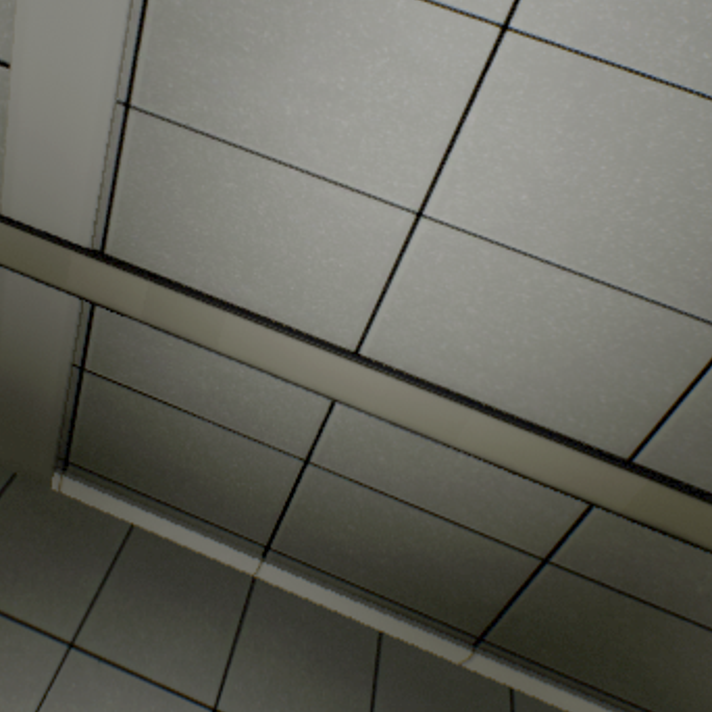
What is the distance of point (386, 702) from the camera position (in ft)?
8.34

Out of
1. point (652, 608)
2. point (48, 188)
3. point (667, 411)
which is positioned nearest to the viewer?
point (48, 188)

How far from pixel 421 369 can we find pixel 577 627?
114 cm

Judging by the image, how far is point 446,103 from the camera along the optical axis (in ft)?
4.95

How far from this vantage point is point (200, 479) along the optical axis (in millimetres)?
2433

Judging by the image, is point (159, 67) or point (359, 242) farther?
point (359, 242)

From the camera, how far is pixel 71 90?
5.17 ft

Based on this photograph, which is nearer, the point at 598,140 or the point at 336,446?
the point at 598,140

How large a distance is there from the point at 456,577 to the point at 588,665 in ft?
1.84

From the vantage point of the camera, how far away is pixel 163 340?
81.6 inches

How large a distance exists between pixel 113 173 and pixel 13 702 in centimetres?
159

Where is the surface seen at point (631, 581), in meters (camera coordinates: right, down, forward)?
(0.83, 0.67, 2.37)

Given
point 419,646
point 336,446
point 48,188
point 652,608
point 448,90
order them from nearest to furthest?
point 448,90 → point 48,188 → point 336,446 → point 652,608 → point 419,646

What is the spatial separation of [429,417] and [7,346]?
55.4 inches

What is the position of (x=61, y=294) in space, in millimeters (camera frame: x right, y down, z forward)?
(-929, -194, 1992)

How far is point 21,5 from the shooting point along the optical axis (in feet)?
4.76

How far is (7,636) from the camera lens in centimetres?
218

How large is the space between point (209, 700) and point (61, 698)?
18.0 inches

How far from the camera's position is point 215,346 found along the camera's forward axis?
2.00 meters

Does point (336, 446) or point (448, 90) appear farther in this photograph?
point (336, 446)

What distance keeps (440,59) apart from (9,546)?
215 cm

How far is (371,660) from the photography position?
103 inches

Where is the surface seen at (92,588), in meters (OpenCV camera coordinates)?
(-0.93, 0.79, 2.39)
